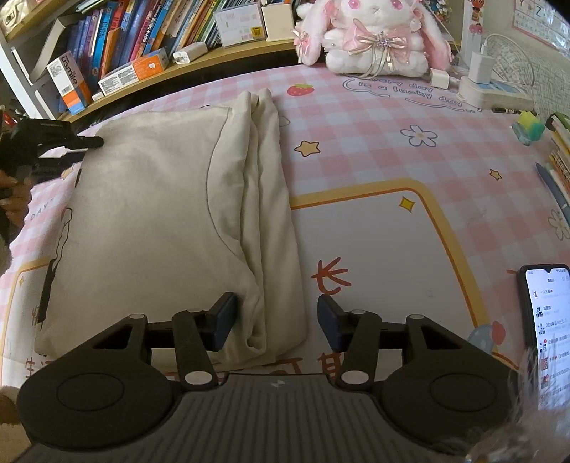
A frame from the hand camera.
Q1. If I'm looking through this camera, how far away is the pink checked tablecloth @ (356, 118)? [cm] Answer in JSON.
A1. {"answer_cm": 26.9}

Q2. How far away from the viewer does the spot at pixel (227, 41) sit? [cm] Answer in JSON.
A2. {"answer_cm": 38.9}

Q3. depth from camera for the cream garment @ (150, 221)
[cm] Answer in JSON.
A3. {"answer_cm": 20.2}

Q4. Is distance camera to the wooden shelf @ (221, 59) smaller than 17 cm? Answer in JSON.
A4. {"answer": false}

